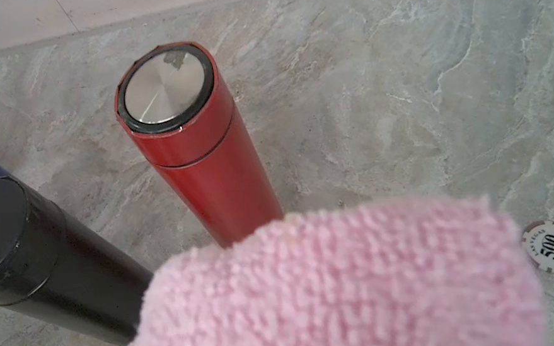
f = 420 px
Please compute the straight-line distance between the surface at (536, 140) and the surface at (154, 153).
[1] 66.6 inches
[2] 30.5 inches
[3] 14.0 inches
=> 3
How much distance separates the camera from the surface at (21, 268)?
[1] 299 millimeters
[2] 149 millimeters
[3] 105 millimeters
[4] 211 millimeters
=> 4
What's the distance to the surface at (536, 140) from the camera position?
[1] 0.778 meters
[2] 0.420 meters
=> 2
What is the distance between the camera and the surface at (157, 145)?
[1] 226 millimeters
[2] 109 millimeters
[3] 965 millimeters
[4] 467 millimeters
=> 1
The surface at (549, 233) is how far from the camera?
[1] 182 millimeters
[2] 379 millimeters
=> 2
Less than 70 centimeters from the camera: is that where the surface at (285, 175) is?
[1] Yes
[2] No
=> 1
